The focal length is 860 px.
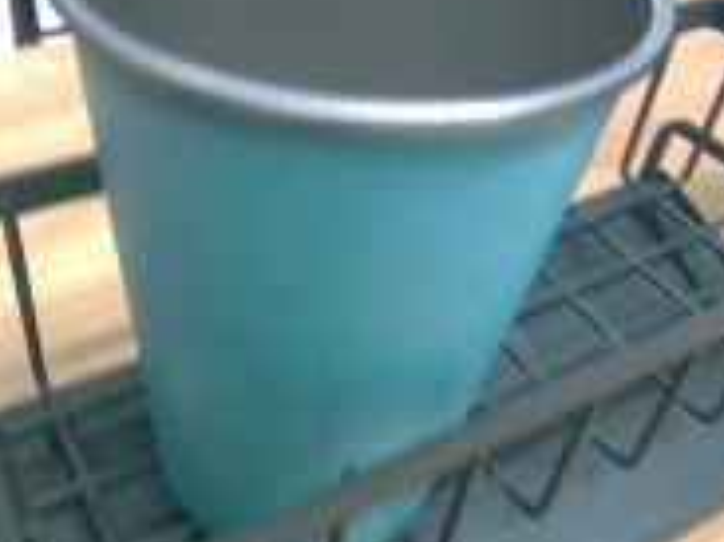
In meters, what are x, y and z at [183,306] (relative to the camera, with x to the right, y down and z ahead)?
(-0.025, 0.005, 0.121)

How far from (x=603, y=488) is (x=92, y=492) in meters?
0.128

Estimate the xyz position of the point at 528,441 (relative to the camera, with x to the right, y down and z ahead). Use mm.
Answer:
(42, 43, 229)

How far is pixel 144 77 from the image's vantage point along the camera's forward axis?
0.300 ft

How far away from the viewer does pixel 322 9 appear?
6.25 inches

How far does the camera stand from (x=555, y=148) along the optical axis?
0.102 meters

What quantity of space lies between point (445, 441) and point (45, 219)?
0.219 m

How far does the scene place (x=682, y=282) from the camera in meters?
0.271

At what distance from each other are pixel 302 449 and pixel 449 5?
0.267 ft

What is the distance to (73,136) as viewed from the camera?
345 millimetres

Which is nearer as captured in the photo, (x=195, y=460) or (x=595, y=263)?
(x=195, y=460)

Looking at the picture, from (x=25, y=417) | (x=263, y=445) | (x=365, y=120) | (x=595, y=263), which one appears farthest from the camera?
(x=595, y=263)

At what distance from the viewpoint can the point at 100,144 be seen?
0.116 m

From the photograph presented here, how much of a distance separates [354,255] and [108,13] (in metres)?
0.060

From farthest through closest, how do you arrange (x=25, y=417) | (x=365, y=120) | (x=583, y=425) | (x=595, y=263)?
(x=595, y=263), (x=25, y=417), (x=583, y=425), (x=365, y=120)

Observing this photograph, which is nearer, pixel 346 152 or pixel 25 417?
pixel 346 152

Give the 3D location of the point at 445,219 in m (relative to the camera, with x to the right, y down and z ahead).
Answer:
(0.009, -0.006, 0.103)

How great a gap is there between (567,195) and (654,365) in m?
0.049

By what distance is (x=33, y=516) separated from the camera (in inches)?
7.12

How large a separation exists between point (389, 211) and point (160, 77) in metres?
0.030

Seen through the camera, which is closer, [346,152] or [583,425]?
[346,152]

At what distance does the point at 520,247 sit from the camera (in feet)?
0.388

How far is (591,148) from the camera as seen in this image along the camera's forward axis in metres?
0.113
